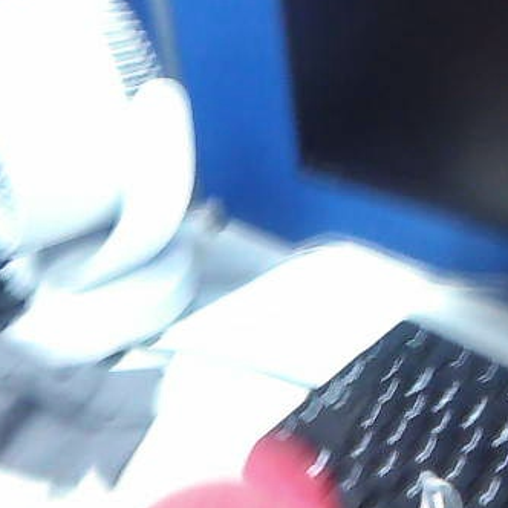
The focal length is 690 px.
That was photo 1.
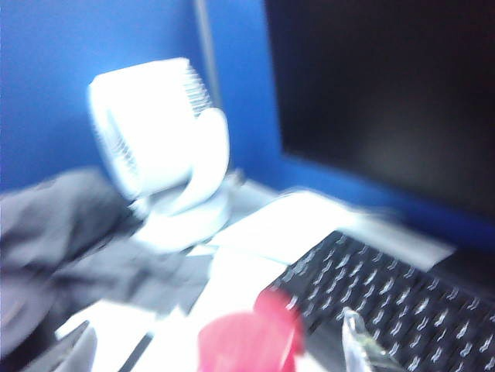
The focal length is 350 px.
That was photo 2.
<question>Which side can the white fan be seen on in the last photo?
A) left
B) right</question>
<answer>A)</answer>
